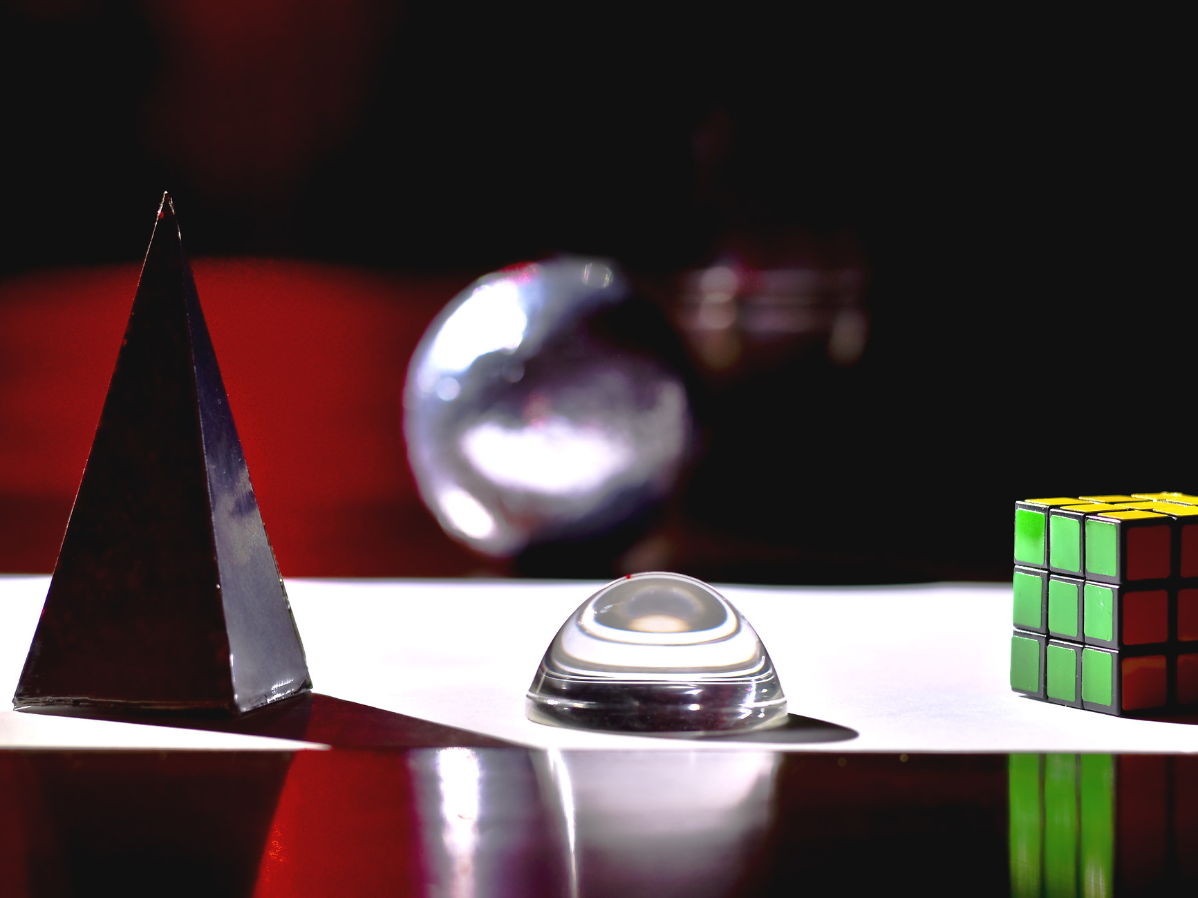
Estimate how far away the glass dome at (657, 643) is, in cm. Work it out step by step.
Edges: (528, 690), (786, 701)
Physical size ≈ 7.5 cm
Size in pixels = √((786 - 528)² + (701 - 690)²) = 258 px
Focal length ≈ 6200 px
Distance from the camera = focal length · physical size / size in pixels = 6200 · 7.5 / 258 = 180.2 cm
